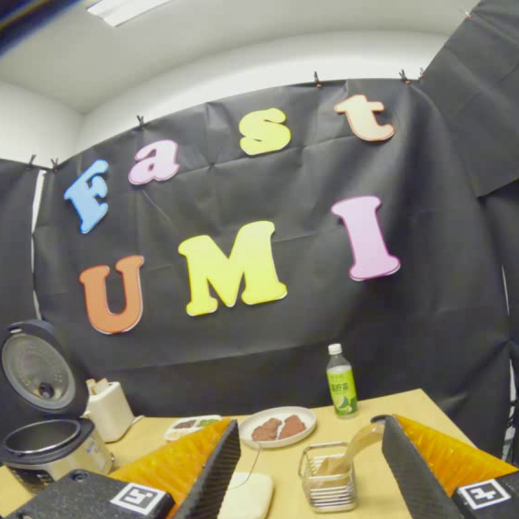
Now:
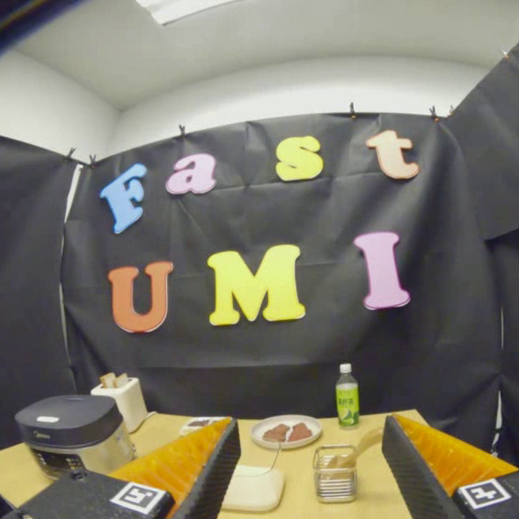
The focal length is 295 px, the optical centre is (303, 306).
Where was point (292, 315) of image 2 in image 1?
[273, 296]
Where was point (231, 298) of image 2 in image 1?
[207, 285]
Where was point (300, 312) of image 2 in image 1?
[281, 291]
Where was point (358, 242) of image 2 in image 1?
[337, 210]
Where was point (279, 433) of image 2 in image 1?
[269, 429]
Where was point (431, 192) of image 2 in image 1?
[410, 152]
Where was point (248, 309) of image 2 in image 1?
[225, 294]
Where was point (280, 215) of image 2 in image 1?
[249, 192]
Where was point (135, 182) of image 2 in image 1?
[97, 178]
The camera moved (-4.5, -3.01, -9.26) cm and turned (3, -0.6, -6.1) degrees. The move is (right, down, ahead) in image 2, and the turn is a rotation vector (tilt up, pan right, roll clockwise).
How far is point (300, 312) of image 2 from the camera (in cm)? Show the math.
In image 1: (281, 291)
Lens distortion: small
With the camera's turn undone = (281, 291) rotated by (-3, 0.6, 6.1) degrees = (285, 304)
Shift in x = 285 − 300 = -15 px
Pixels from centre = 285 − 303 = -18 px
Depth = (focal length × move right − pixels from centre × move ahead) ÷ shift = (295 × (-4.5) − (-18) × (-9.26)) ÷ (-15) = (-1327.5 − 166.68) ÷ (-15) = -1494.18 ÷ (-15) = 99.6 cm
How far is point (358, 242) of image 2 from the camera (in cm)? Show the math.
In image 1: (337, 210)
Lens distortion: too large to triangulate
Depth by eye ≈ 99.2 cm
